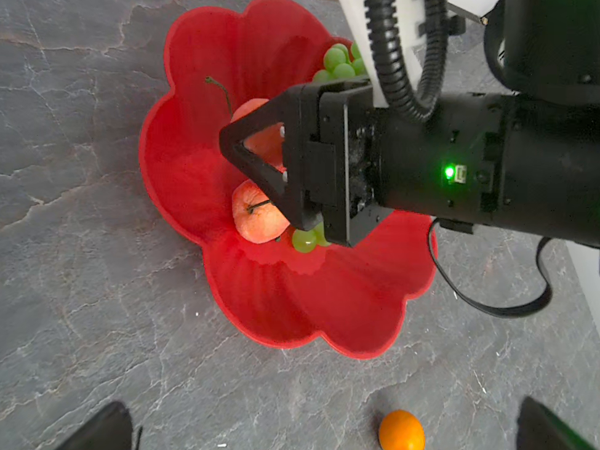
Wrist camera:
- the peach at (253, 215) depth along approach from the jaw tips: 166 millimeters
- the red scalloped fruit bowl at (315, 307) offset left or right of the fingertips: 7 millimeters left
- lateral correction for the peach at (253, 215): Left
